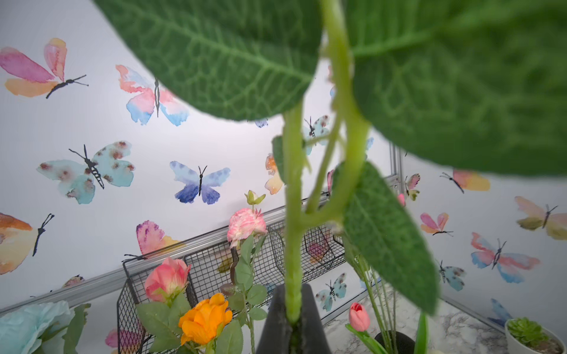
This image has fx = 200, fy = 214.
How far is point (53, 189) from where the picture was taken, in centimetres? ~38.0 centimetres
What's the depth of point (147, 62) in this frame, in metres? ~0.048 metres
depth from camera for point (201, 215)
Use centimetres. ~50.3 centimetres
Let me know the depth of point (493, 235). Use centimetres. ~60.1 centimetres
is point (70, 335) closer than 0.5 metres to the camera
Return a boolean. true
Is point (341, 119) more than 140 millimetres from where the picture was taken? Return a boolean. false
